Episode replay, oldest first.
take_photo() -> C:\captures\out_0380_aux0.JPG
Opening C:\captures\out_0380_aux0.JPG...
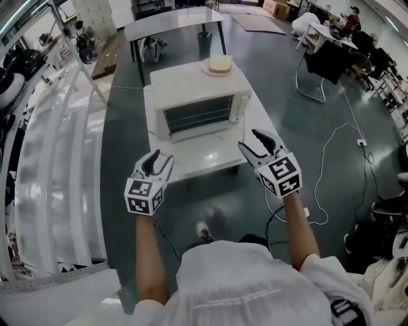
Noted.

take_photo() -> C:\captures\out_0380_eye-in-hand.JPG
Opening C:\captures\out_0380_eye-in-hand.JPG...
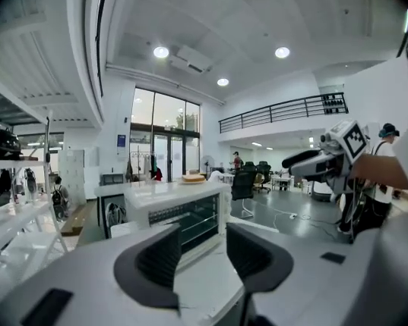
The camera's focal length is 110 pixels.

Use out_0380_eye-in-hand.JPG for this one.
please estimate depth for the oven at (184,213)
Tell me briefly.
Approximately 0.61 m.
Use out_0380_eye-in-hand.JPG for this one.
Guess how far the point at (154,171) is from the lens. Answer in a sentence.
It's 4.24 m away.
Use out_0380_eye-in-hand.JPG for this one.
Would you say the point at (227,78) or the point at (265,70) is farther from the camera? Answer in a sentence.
I'd go with the point at (227,78).
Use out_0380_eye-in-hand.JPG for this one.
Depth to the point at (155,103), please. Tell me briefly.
Roughly 4.61 m.
